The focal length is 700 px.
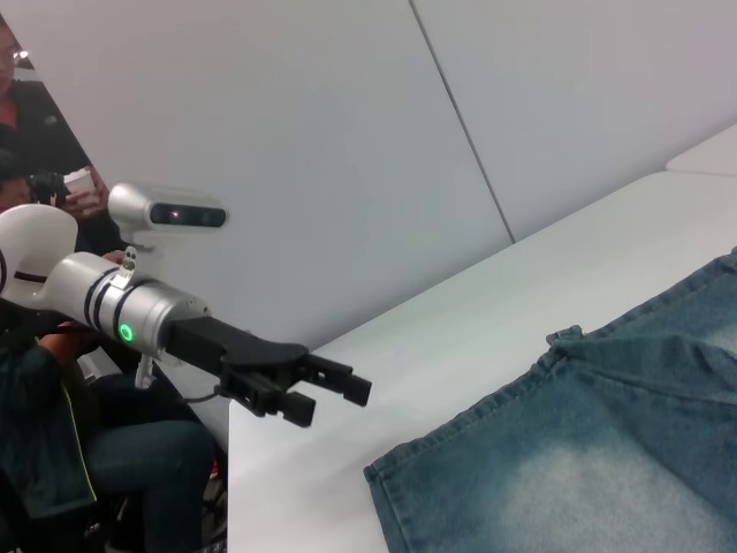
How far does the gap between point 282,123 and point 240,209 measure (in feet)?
0.356

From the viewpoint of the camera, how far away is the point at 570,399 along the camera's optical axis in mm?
491

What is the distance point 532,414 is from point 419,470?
9.0cm

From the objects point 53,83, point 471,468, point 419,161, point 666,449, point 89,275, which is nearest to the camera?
point 666,449

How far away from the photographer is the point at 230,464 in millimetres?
662

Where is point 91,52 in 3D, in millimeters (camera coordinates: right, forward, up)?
(-294, 732, 235)

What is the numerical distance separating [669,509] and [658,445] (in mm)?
53

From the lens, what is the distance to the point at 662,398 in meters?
0.433

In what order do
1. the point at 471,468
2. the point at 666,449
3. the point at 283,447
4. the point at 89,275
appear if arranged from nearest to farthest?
the point at 666,449 → the point at 471,468 → the point at 89,275 → the point at 283,447

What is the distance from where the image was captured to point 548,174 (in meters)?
0.863

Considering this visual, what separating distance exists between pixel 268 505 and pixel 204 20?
1.642 feet

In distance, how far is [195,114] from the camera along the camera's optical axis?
767 millimetres

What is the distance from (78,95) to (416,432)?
50.2 centimetres

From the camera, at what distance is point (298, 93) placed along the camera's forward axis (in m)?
0.782

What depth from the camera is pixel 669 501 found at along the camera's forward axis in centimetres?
36.8

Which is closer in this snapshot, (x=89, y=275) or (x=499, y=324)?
(x=89, y=275)

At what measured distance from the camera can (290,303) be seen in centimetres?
84.5

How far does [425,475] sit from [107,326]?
0.257 metres

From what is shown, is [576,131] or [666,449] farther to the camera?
[576,131]

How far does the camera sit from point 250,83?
0.770m

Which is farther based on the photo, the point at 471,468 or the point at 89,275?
the point at 89,275

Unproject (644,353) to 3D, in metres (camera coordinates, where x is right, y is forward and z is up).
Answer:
(0.174, 0.454, -0.049)

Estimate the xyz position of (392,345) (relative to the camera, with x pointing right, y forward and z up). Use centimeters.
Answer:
(1.9, 74.5, -7.2)
